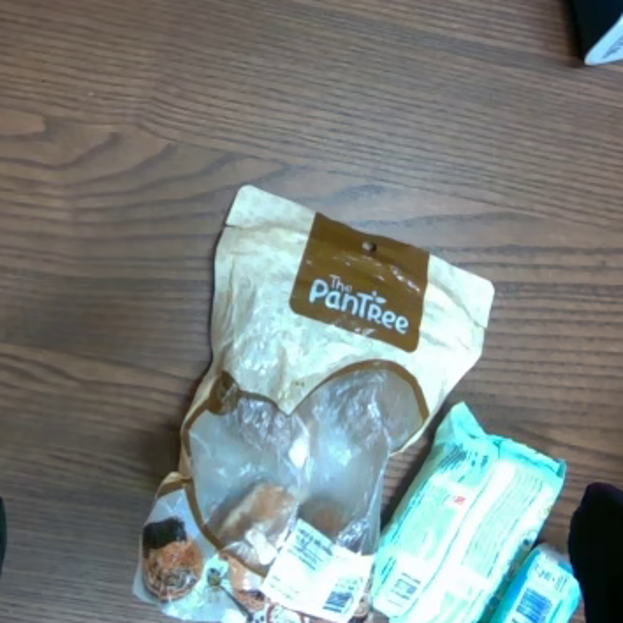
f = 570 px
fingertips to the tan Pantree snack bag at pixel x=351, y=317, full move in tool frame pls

right by 1.6 inches / down by 2.2 inches / forward by 7.3 inches

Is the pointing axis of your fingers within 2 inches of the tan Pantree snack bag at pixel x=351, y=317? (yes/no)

no

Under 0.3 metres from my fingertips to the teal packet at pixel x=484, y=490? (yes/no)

yes

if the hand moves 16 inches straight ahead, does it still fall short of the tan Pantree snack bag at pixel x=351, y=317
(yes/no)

no

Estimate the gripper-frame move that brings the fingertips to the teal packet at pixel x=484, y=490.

right by 4.5 inches / down by 5.6 inches / forward by 6.2 inches

